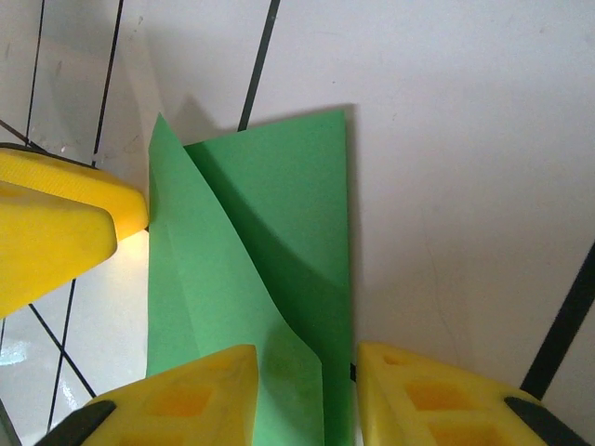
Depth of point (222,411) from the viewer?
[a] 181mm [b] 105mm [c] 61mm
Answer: [c] 61mm
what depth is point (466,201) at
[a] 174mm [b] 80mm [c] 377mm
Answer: [b] 80mm
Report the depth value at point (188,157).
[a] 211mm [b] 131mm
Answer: [b] 131mm
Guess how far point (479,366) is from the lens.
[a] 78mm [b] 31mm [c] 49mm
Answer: [a] 78mm
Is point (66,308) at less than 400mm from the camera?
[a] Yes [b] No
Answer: [a] Yes
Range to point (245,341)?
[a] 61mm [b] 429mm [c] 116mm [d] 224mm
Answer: [c] 116mm
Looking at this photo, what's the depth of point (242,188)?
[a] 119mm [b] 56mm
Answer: [a] 119mm
